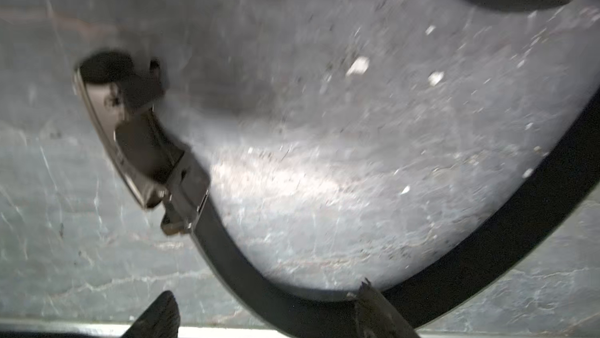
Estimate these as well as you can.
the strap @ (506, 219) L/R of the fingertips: Right.
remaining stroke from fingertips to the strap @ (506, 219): 9.9 centimetres.
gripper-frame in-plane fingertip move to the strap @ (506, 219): Right by 18.1 centimetres; down by 4.0 centimetres.
